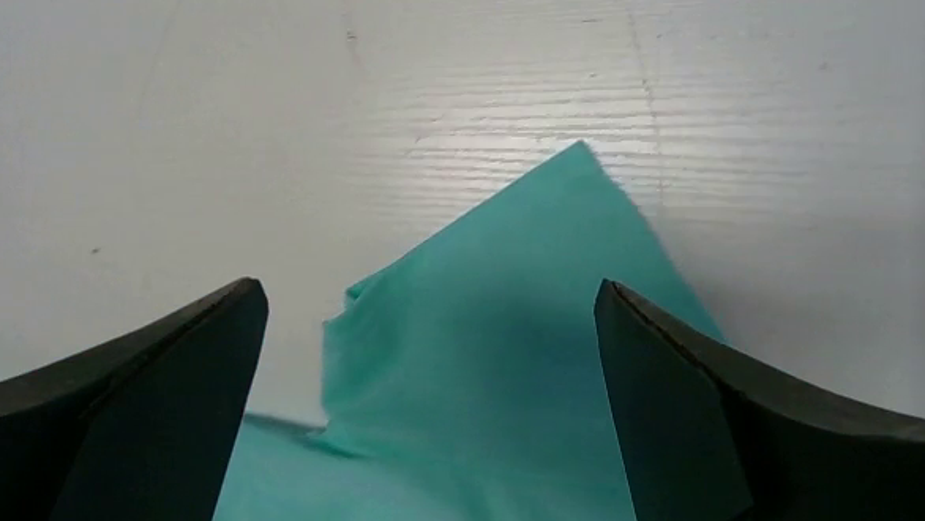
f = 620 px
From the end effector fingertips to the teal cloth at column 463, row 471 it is 15 centimetres.
